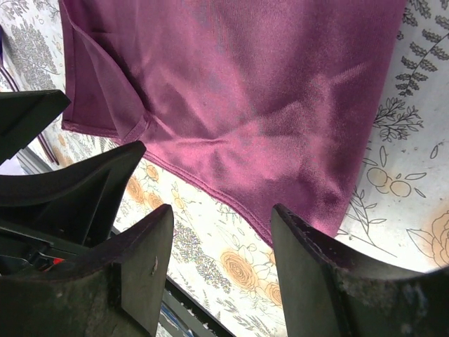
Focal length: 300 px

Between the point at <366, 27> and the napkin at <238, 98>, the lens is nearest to the point at <366, 27>.
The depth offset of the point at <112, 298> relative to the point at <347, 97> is -0.06 metres.
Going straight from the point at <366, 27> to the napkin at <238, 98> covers 0.07 metres.
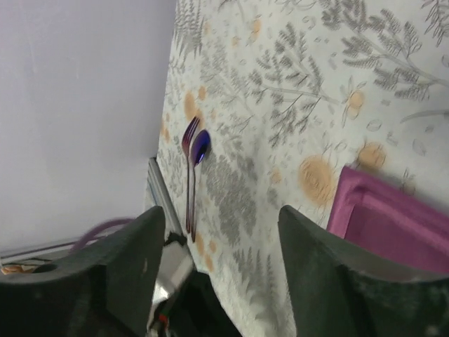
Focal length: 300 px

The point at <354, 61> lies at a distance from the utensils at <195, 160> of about 0.27 metres.
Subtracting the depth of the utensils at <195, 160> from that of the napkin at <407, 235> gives -0.26 metres.
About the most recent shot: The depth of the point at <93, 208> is 0.79 metres.
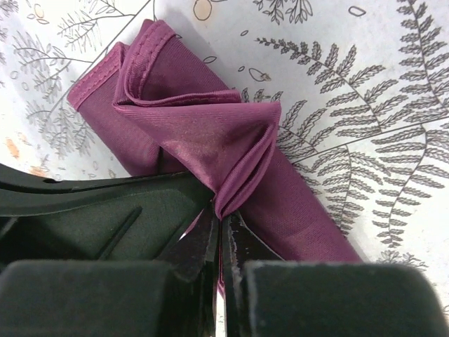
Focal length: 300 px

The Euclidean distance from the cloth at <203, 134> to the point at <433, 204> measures 0.09 metres.
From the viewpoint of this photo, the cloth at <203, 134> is 0.12 metres away.
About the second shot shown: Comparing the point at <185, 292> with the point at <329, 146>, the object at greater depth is the point at <185, 292>.
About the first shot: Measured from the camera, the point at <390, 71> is 0.12 metres away.
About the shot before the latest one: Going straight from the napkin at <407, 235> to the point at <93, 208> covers 0.77 metres.
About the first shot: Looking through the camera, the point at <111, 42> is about 0.22 metres away.
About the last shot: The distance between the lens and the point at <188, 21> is 0.12 metres.
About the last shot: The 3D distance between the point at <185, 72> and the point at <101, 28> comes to 0.06 metres.
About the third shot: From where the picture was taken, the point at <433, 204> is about 0.11 metres away.
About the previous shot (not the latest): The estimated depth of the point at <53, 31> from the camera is 0.47 metres.
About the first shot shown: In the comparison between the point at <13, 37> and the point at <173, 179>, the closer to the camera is the point at <173, 179>.
